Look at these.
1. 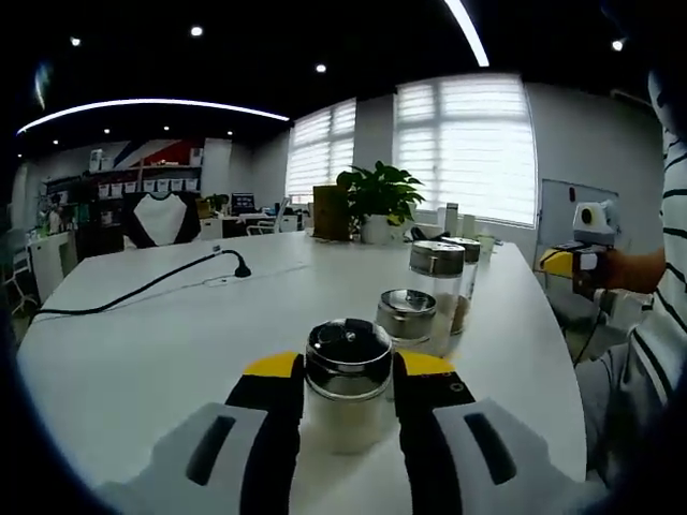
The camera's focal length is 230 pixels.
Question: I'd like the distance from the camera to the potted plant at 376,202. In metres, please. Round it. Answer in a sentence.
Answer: In camera coordinates, the potted plant at 376,202 has a depth of 0.9 m.

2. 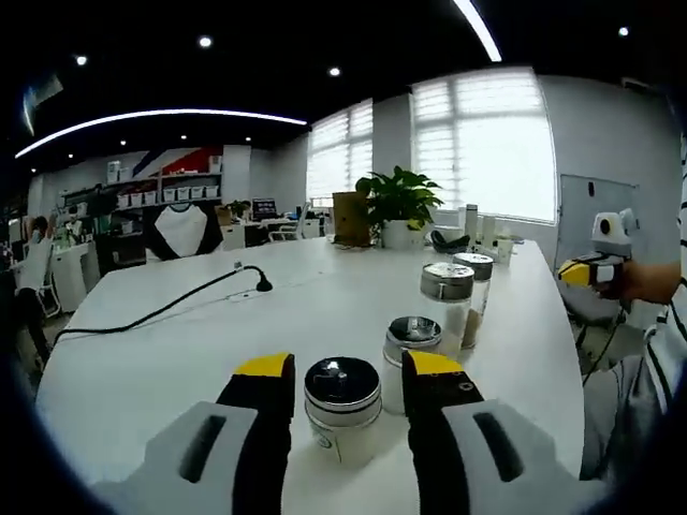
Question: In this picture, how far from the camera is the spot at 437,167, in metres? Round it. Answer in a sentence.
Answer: The range from the camera to the spot at 437,167 is 2.3 m.

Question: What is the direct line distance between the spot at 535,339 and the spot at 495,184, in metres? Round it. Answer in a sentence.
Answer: The actual distance between the spot at 535,339 and the spot at 495,184 is close to 2.2 m.

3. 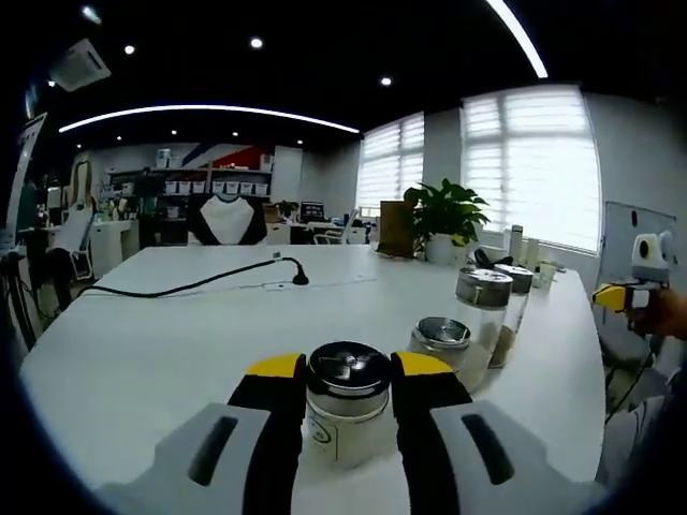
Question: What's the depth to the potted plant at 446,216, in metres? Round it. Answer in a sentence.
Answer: The camera sees the potted plant at 446,216 at a depth of 0.9 m.

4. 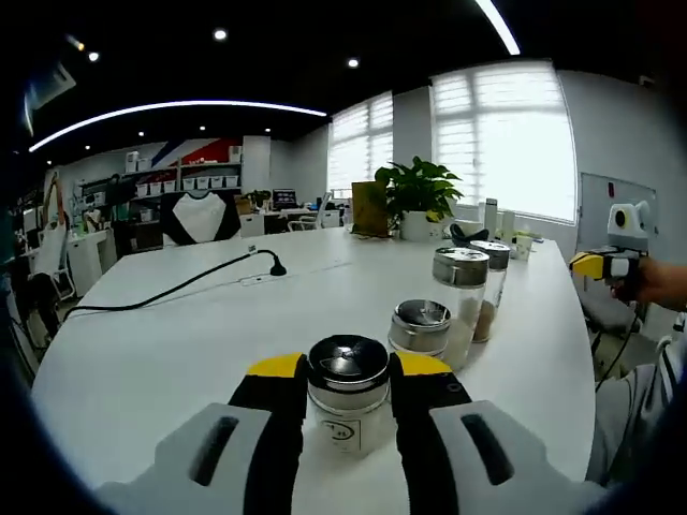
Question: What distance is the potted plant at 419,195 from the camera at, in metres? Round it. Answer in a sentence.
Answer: In camera coordinates, the potted plant at 419,195 has a depth of 0.9 m.

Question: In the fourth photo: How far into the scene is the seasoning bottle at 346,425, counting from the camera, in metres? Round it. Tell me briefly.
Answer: The seasoning bottle at 346,425 sits 0.1 m from the camera.

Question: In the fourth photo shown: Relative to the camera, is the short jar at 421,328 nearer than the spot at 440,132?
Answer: yes

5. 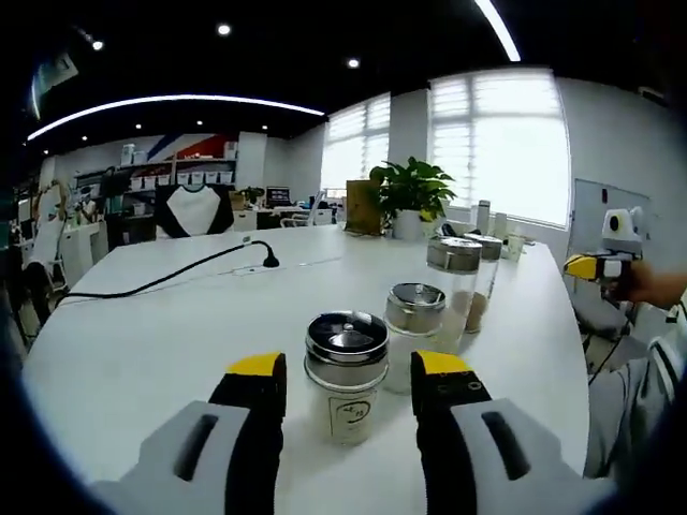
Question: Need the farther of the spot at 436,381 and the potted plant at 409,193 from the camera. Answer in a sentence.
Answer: Of the spot at 436,381 and the potted plant at 409,193, the more distant from the viewpoint is the potted plant at 409,193.

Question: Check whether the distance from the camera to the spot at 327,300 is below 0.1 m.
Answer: no

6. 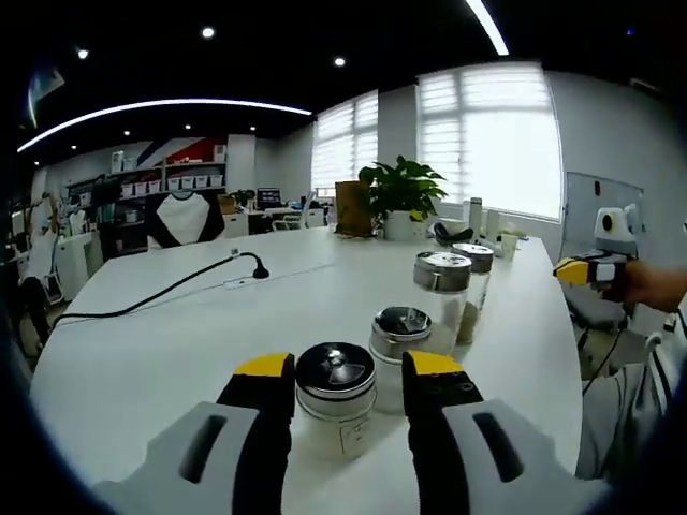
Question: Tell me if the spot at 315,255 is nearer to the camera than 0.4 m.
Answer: no

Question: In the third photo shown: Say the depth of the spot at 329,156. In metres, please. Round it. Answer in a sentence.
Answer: The spot at 329,156 lies at roughly 5.3 m from the camera.

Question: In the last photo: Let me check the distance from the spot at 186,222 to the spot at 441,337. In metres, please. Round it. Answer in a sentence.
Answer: Going straight from the spot at 186,222 to the spot at 441,337 covers 1.2 m.

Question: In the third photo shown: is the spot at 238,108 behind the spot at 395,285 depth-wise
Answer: yes

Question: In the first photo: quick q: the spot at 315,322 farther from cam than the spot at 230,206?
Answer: no

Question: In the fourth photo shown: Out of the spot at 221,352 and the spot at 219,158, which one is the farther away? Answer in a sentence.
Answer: In terms of distance to the camera, between the spot at 221,352 and the spot at 219,158 the larger belongs to the spot at 219,158.

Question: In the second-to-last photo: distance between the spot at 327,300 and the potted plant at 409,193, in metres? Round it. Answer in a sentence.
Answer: Taking depth into account, the spot at 327,300 and the potted plant at 409,193 are 0.7 m apart.

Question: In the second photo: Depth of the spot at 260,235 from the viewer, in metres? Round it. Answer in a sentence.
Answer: The distance between the lens and the spot at 260,235 is 2.9 m.

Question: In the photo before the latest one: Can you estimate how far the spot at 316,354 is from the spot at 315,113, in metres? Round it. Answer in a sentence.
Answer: Measured in 3D, the distance from the spot at 315,113 to the spot at 316,354 is 4.3 m.

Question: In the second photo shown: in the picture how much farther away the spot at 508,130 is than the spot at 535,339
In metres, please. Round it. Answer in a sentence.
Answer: From the camera, the spot at 508,130 is more distant than the spot at 535,339 by 1.4 m.

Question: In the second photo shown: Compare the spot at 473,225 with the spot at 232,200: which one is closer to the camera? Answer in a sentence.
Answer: Of the spot at 473,225 and the spot at 232,200, nearest the camera position is the spot at 473,225.

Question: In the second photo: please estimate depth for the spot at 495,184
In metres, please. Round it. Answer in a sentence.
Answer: From where the picture was taken, the spot at 495,184 is about 1.9 m away.

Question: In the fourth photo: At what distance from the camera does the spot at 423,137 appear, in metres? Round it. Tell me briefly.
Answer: The depth at the spot at 423,137 is 2.4 m.

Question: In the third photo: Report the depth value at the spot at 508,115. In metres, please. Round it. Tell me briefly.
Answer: The depth at the spot at 508,115 is 1.7 m.

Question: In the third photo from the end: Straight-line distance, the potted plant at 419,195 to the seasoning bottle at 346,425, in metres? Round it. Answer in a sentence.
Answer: Taking depth into account, the potted plant at 419,195 and the seasoning bottle at 346,425 are 0.9 m apart.

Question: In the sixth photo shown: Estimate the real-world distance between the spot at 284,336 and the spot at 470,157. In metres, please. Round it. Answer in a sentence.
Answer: The vector from the spot at 284,336 to the spot at 470,157 has a length of 2.5 m.

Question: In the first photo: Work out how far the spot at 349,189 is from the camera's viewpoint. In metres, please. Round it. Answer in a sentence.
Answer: In camera coordinates, the spot at 349,189 has a depth of 1.0 m.

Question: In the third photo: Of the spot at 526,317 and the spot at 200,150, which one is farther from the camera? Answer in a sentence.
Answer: Between the spot at 200,150 and the spot at 526,317, the one lying at greater depth is the spot at 200,150.

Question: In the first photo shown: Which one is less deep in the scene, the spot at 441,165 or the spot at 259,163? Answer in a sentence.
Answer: Of the spot at 441,165 and the spot at 259,163, nearest the camera position is the spot at 441,165.

